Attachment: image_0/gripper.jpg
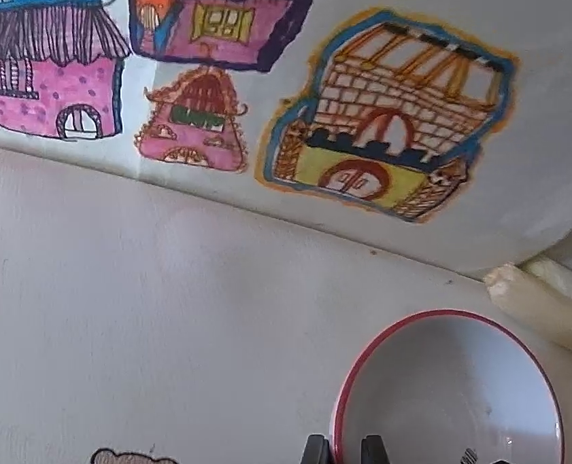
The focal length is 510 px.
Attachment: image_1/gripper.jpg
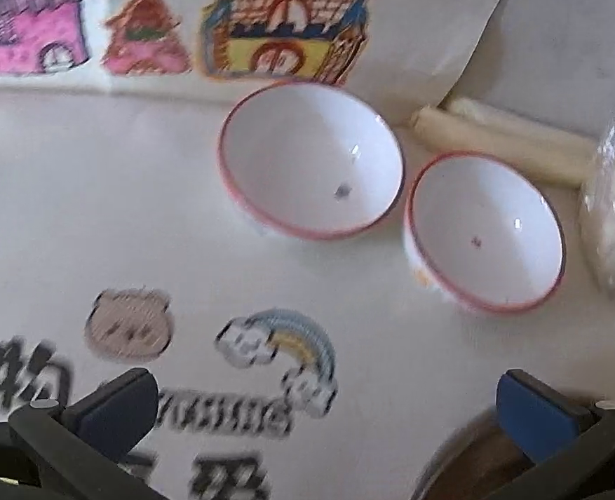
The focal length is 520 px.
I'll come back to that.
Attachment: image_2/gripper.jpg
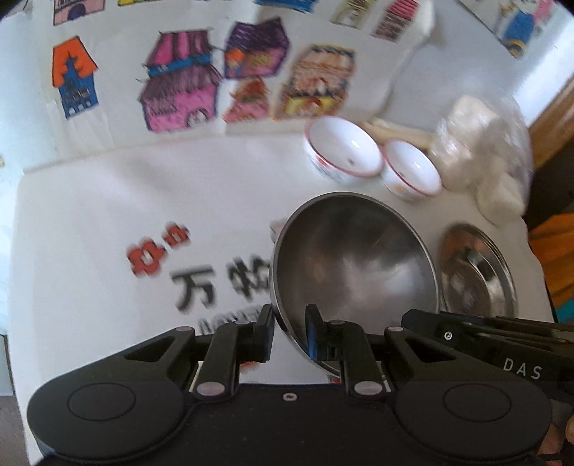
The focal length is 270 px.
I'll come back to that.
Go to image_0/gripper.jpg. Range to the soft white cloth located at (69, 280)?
The scene depth at the soft white cloth located at (69, 280) is 7.9 inches.
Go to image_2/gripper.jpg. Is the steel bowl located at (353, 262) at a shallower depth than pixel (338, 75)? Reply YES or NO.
YES
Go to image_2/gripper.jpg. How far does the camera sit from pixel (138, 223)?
Looking through the camera, pixel (138, 223) is about 7.9 inches away.
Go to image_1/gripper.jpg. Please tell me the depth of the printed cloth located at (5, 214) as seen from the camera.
Seen from the camera, the printed cloth located at (5, 214) lies at a depth of 9.4 inches.
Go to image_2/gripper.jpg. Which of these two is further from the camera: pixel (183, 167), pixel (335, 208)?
Ranking pixel (183, 167) and pixel (335, 208) by depth, the farther comes out as pixel (183, 167).
